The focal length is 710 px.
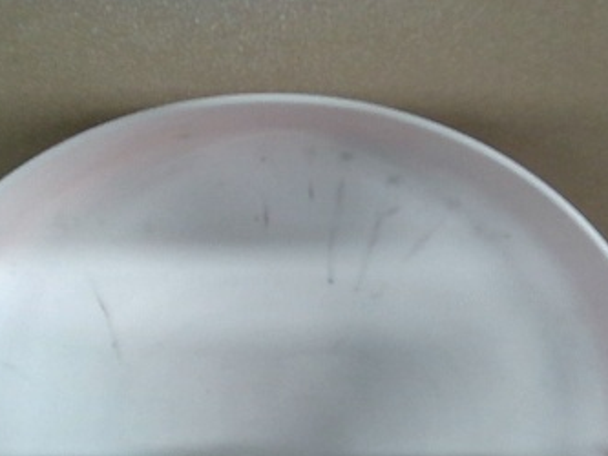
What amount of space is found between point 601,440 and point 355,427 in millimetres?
60

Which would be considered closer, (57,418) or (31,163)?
(31,163)

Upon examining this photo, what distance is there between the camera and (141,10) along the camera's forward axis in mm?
150

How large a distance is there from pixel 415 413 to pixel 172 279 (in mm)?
67

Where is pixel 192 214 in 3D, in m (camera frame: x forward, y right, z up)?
(0.156, -0.024, 0.003)

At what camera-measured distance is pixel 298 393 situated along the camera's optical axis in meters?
0.168

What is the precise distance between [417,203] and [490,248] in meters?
0.020

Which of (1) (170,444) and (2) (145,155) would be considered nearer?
(2) (145,155)

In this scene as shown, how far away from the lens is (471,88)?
155mm

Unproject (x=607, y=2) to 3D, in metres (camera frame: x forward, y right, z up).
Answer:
(0.152, 0.064, 0.047)

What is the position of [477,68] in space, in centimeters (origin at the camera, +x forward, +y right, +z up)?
(15.4, 3.7, 3.4)

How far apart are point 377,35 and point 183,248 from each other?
0.062 m

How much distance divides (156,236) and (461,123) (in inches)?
2.81

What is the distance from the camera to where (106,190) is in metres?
0.152

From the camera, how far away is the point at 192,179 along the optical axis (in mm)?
154

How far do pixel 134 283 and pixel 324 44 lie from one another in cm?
6.7

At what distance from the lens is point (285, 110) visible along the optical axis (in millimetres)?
140

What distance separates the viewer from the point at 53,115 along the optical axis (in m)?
0.154

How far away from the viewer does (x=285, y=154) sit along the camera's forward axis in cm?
15.2

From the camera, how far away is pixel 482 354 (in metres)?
0.166
